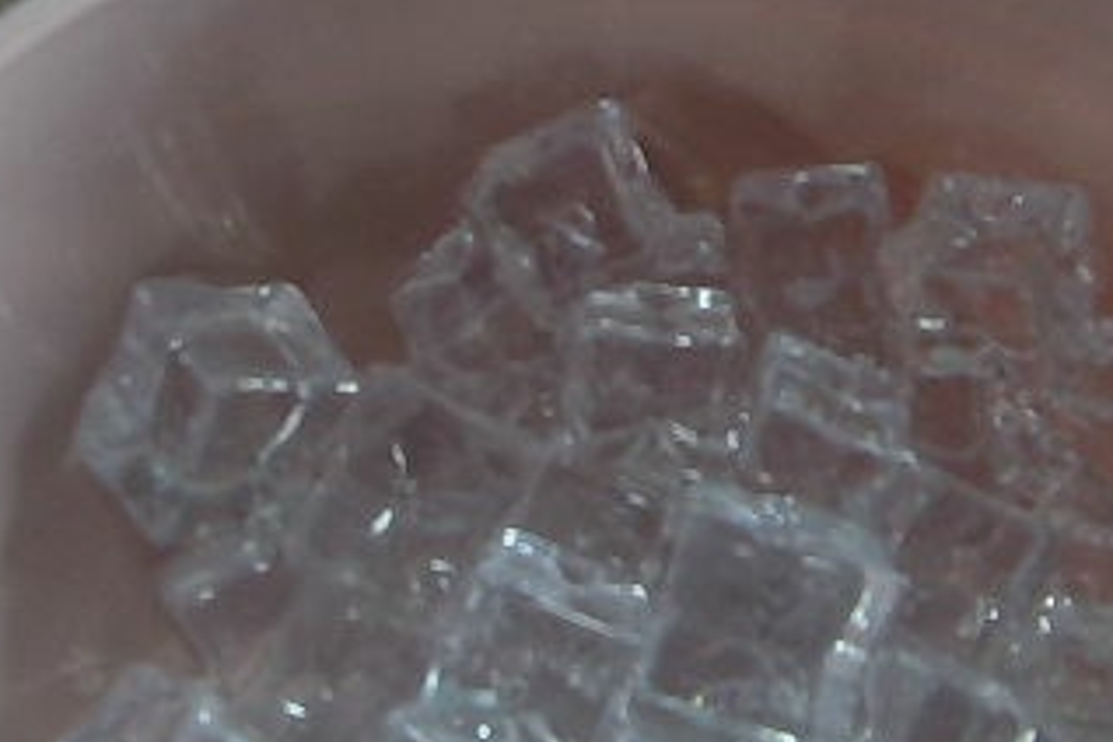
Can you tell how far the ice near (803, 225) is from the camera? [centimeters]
Maybe 19.3 centimeters.

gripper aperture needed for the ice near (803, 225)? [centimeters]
About 1.7 centimeters across.

